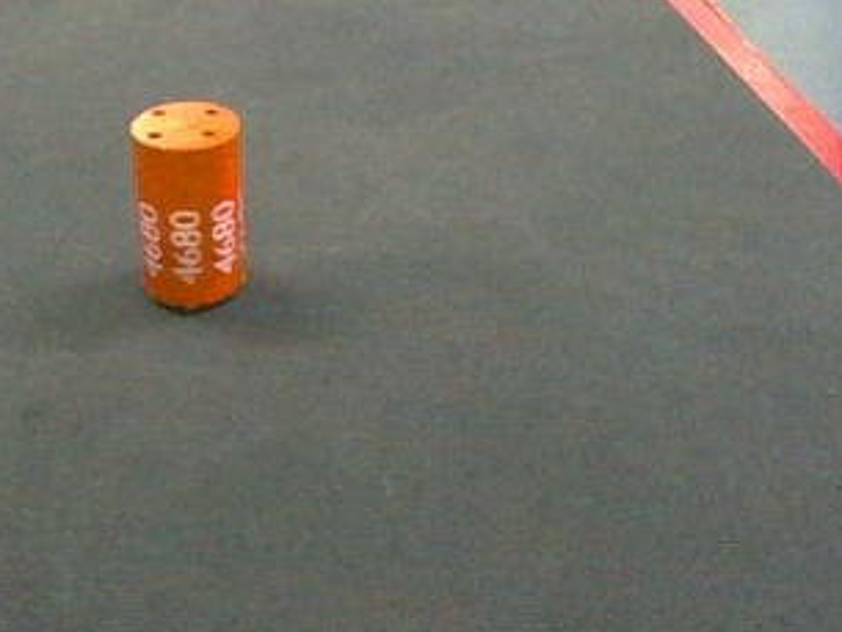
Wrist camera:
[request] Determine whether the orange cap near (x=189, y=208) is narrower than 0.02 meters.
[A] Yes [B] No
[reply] B
